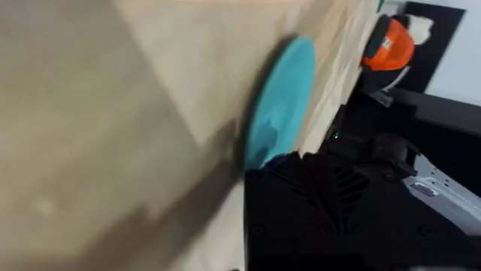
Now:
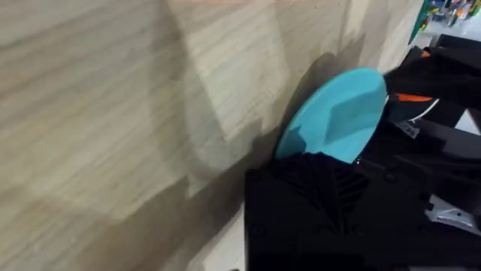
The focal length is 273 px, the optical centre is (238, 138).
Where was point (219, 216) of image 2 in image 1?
[191, 220]
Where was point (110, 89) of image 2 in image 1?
out of view
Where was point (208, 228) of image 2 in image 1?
[180, 236]
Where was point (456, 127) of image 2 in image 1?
[425, 92]
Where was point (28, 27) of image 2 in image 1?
out of view
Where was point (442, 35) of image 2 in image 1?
[406, 3]
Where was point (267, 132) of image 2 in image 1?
[238, 118]
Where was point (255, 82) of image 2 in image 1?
[213, 62]
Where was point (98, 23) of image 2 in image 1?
out of view
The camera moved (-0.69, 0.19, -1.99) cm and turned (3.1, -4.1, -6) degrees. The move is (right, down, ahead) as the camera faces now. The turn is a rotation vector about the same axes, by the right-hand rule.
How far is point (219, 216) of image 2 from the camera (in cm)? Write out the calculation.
Match in image 1: (191, 220)
Lens distortion: small
Without the rotation = (191, 220) rotated by (-3.1, 4.1, 6) degrees = (201, 231)
Shift in x = 201 - 219 = -18 px
Pixels from centre = 201 - 238 = -37 px
Depth = (focal length * move right - pixels from centre * move ahead) / shift = (273 * (-0.69) - (-37) * (-1.99)) / (-18) = (-188.37 - 73.63) / (-18) = -262 / (-18) = 14.6 cm
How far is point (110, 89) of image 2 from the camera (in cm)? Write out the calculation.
Match in image 1: out of view, so can't triangulate
Depth by eye: about 7.1 cm
